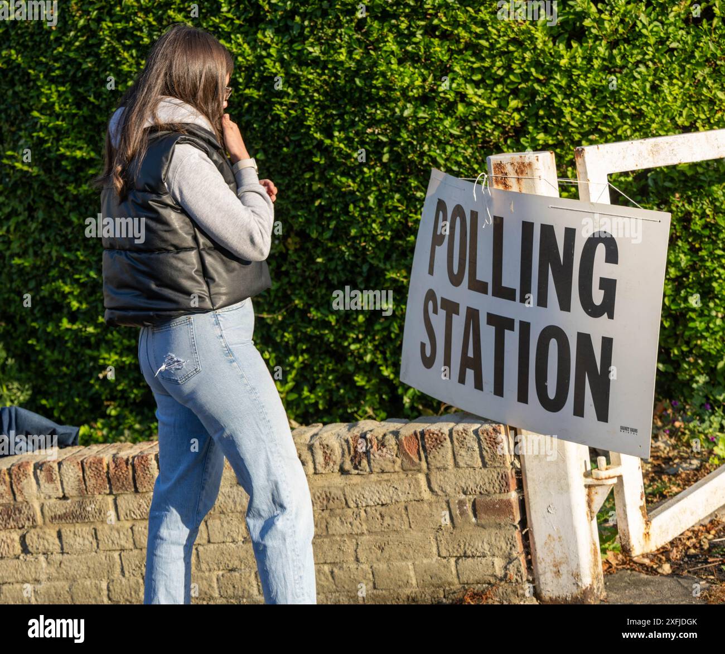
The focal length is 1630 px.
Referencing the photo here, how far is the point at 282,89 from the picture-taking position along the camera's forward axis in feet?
25.4

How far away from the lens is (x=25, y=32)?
857 cm

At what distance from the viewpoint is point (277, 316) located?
8172 mm

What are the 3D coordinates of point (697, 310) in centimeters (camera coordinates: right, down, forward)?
(154, -8, 745)

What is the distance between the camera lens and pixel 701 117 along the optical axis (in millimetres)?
7281

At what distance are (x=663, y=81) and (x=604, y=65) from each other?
0.27 metres

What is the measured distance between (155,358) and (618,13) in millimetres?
3382

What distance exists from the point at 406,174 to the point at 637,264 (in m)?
2.39

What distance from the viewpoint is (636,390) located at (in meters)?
5.45

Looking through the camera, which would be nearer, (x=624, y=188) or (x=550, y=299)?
(x=550, y=299)

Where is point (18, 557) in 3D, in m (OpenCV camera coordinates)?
(-1.50, 1.01, 7.11)

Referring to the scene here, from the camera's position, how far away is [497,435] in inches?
244

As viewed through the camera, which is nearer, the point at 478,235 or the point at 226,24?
the point at 478,235

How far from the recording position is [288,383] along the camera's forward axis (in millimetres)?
8156

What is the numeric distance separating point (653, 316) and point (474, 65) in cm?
235

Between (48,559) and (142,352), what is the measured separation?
2.40 meters

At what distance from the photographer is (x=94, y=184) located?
5.17m

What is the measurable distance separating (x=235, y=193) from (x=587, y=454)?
6.82 ft

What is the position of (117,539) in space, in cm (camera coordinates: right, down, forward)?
(-104, 90, 691)

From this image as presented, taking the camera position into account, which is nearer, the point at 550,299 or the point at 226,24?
the point at 550,299

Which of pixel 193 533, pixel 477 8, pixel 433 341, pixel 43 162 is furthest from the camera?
pixel 43 162

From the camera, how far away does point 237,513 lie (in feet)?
22.1

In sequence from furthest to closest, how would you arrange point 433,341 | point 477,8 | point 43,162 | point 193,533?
point 43,162
point 477,8
point 433,341
point 193,533
